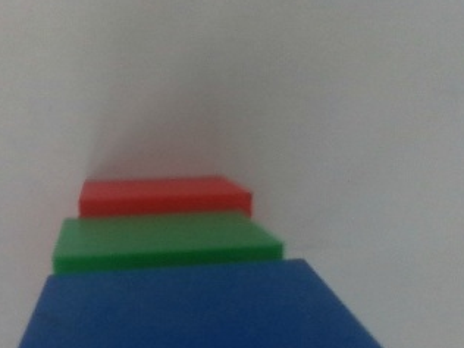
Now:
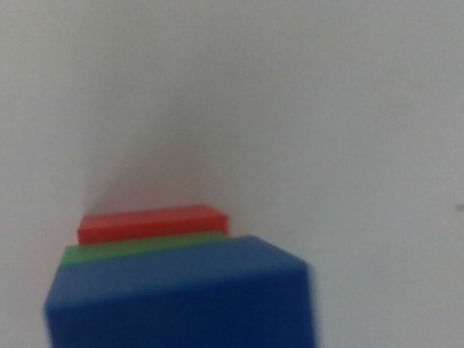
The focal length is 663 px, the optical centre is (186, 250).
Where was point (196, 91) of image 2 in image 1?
[229, 49]
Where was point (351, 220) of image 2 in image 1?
[382, 214]
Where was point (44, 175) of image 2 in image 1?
[48, 125]
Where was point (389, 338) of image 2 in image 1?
[406, 346]
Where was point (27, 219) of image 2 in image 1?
[23, 173]
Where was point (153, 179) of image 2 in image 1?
[169, 144]
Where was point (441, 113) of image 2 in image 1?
out of view
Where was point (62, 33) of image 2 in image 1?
out of view
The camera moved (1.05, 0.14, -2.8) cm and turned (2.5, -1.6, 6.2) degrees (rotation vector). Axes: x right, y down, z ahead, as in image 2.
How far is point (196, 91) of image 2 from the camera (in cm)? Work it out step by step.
In image 1: (229, 49)
Lens distortion: small
Without the rotation = (229, 49) rotated by (-2.5, 1.6, -6.2) degrees = (227, 75)
Shift in x = 227 − 196 = 31 px
Pixels from centre = 227 − 186 = 41 px
Depth = (focal length × move right − pixels from centre × move ahead) ÷ shift = (663 × 1.05 − 41 × (-2.8)) ÷ 31 = (696.15 − (-114.8)) ÷ 31 = 810.95 ÷ 31 = 26.2 cm
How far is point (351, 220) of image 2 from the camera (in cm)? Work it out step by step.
In image 1: (382, 214)
Lens distortion: small
Without the rotation = (382, 214) rotated by (-2.5, 1.6, -6.2) degrees = (398, 221)
Shift in x = 398 − 351 = 47 px
Pixels from centre = 398 − 186 = 212 px
Depth = (focal length × move right − pixels from centre × move ahead) ÷ shift = (663 × 1.05 − 212 × (-2.8)) ÷ 47 = (696.15 − (-593.6)) ÷ 47 = 1289.75 ÷ 47 = 27.4 cm
